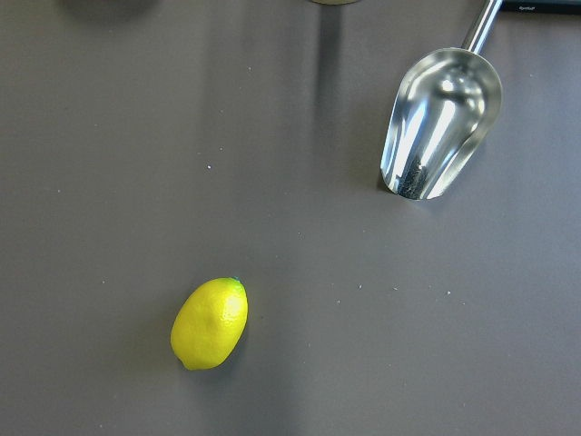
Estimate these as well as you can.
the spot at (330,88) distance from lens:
454 millimeters.
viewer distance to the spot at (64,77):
475 millimeters.
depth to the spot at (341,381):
411 millimeters.
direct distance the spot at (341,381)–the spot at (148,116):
345 millimeters.
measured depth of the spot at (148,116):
462 millimeters.
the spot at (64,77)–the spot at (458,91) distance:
428 millimeters.
